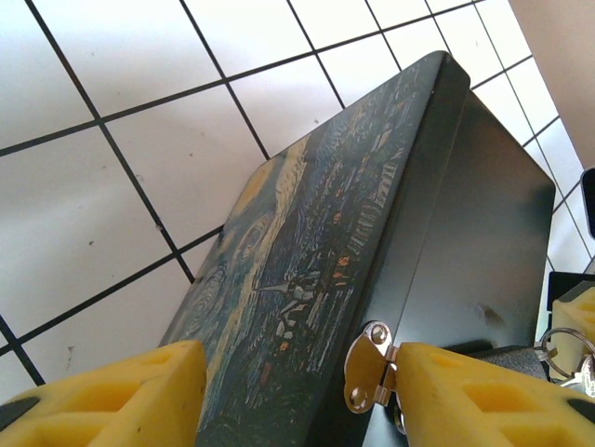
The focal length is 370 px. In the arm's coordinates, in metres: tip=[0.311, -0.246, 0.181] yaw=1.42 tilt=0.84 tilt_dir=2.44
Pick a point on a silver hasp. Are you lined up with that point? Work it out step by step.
Silver hasp: at (369, 368)
Spot straight below the gripper: (221, 342)
Gap right in the image ≈ 0.018 m
Gap up in the image ≈ -0.002 m
Image right, in the arm's axes = (cos(yaw), sin(yaw)) = (cos(1.42), sin(1.42)) = (0.150, 0.989)
Image up, in the arm's axes = (-sin(yaw), cos(yaw)) = (-0.989, 0.150)
Move = gap right × image right + gap up × image up = 0.018 × (0.150, 0.989) + (-0.002) × (-0.989, 0.150) = (0.005, 0.018) m
New position = tip + move = (0.311, -0.246) + (0.005, 0.018) = (0.316, -0.228) m
Distance to move = √(0.005² + 0.018²) = 0.019 m
Lined up (within 0.02 m)? 0.019 < 0.02, so yes
